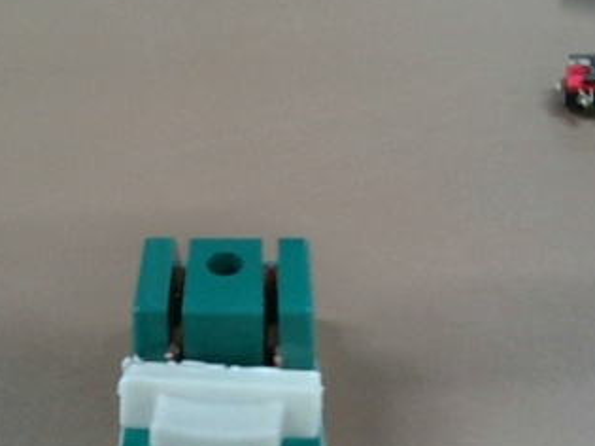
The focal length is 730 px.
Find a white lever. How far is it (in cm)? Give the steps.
Pixel: (223, 409)
Endpoints: (122, 403), (319, 417)
Apparent size = sqrt((319 - 122)**2 + (417 - 403)**2) = 197 px
Physical size ~ 3.7 cm
Distance = focal length * physical size / apparent size = 730 * 3.7 / 197 = 13.7 cm
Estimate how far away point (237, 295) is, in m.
0.17
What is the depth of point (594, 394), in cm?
21.2
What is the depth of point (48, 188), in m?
0.28
